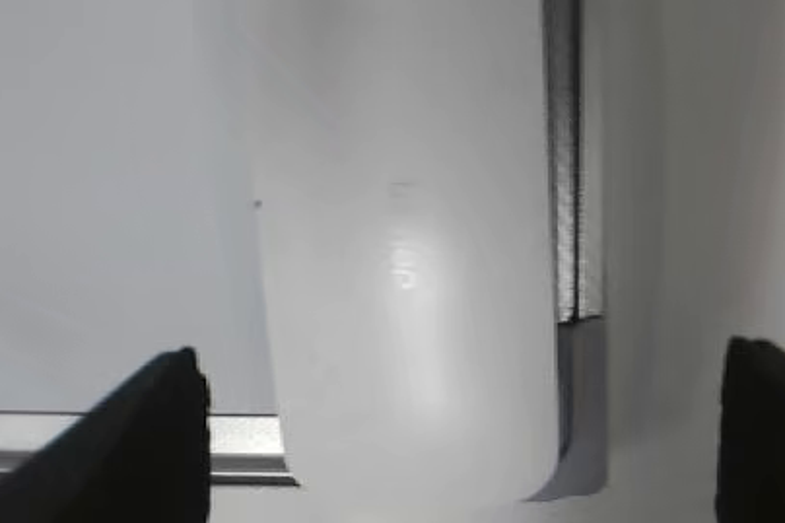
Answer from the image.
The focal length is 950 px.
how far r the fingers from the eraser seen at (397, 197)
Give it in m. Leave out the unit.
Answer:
0.095
